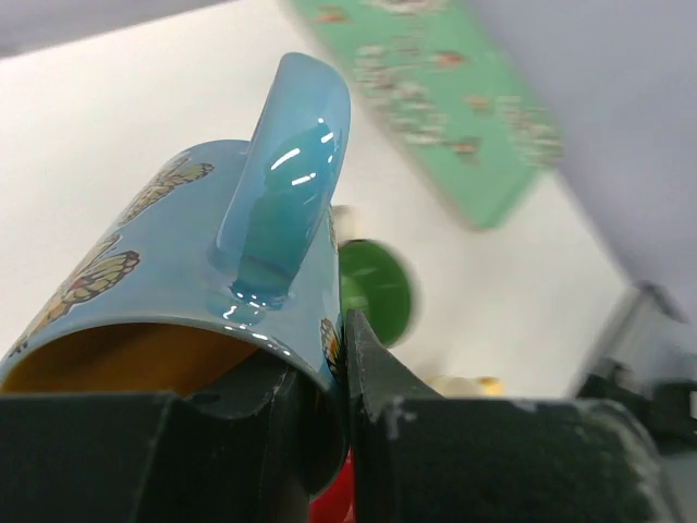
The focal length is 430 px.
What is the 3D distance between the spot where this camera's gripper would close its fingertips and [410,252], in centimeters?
41.1

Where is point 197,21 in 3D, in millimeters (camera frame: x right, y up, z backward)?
(-175, 288, -499)

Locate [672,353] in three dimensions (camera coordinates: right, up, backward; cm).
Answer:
(58.0, -15.5, -75.2)

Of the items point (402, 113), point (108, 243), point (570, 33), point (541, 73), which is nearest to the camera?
point (108, 243)

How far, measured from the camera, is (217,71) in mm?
493

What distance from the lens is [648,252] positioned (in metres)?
0.75

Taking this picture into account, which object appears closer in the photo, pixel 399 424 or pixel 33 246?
pixel 399 424

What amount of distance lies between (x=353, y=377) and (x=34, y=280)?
1.262 feet

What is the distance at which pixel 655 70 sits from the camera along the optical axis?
2.001ft

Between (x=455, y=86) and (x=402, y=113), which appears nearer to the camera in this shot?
(x=402, y=113)

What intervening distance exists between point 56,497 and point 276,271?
0.210 ft

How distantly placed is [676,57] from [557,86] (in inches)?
6.36

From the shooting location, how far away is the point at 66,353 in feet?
0.36

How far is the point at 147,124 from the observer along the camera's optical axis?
0.44 metres

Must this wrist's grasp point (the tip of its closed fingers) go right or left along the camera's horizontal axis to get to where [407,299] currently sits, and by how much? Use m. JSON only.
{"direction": "right", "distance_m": 0.063}

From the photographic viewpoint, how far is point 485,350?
561 mm

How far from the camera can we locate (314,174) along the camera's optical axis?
8.3 centimetres

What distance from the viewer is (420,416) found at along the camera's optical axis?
3.3cm

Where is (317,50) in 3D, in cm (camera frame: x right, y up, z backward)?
(-3.8, 28.7, -56.6)

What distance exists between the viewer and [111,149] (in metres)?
0.42

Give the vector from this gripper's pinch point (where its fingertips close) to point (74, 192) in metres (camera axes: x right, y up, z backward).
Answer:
(-0.247, 0.086, -0.245)

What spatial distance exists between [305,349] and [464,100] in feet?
2.18

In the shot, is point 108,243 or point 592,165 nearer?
point 108,243

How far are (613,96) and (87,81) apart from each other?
722 millimetres

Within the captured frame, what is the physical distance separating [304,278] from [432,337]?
1.463 feet

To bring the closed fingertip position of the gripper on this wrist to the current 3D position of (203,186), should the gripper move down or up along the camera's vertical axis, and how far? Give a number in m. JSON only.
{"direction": "up", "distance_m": 0.039}

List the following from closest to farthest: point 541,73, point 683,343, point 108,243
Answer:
point 108,243
point 541,73
point 683,343
